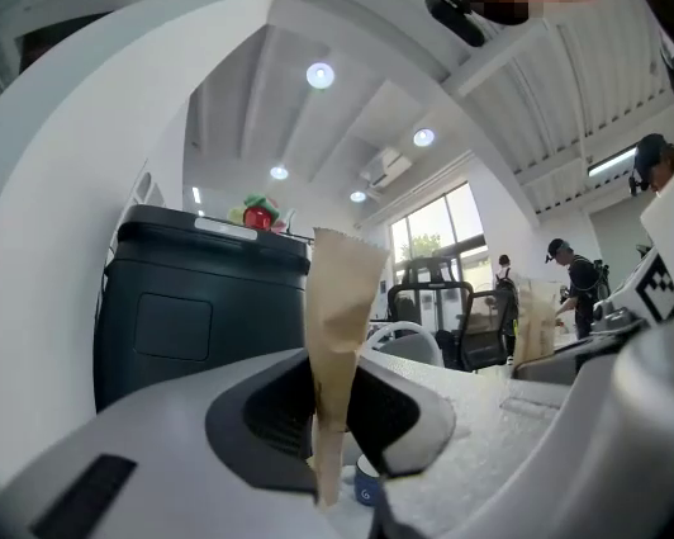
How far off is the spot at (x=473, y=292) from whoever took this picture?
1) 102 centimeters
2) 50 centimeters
1)
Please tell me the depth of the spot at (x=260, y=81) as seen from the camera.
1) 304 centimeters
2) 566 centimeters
1)
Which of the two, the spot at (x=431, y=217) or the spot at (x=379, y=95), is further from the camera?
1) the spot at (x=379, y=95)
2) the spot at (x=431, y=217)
2)
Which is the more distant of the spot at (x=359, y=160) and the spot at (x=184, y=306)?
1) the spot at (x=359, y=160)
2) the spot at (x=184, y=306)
1)
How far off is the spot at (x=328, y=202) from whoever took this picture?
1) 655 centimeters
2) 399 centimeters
1)
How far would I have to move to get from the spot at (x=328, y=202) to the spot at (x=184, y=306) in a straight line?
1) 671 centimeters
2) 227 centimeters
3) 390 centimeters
1)
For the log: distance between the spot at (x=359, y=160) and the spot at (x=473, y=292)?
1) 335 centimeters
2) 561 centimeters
2)
